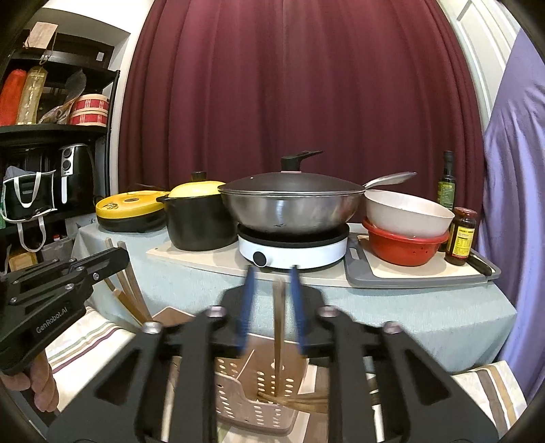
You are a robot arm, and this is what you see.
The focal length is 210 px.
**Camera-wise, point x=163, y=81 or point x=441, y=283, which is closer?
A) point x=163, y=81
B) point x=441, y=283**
B)

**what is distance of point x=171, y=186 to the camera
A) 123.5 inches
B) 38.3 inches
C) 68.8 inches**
B)

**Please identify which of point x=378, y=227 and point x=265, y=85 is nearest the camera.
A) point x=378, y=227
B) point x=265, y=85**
A)

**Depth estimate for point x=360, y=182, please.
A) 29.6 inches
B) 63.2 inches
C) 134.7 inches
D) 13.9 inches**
A)

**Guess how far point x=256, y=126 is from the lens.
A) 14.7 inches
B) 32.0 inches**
B)

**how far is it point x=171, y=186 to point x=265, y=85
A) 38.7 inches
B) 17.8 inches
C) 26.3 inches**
C)

